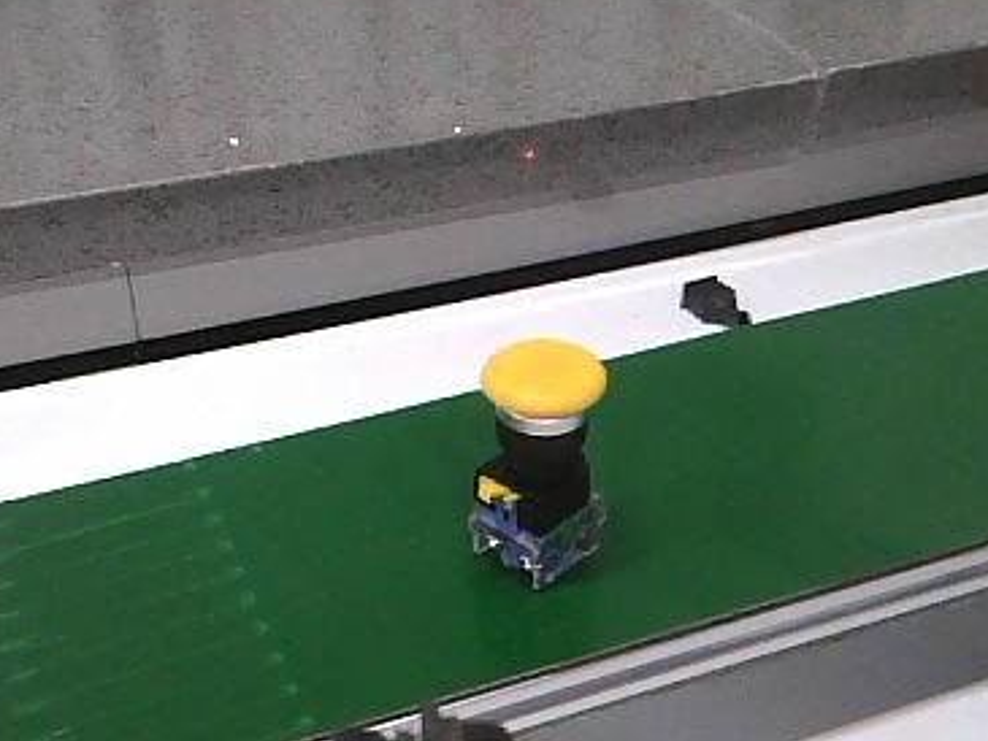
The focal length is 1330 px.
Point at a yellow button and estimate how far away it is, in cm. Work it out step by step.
Position in the image: (537, 379)
Edges: (483, 378), (604, 378)
Apparent size = 604 - 483 = 121 px
True size ≈ 3.6 cm
Distance from the camera = focal length · true size / apparent size = 1330 · 3.6 / 121 = 39.6 cm
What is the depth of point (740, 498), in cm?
46.5
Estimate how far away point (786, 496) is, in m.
0.466
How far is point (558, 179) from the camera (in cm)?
69.1
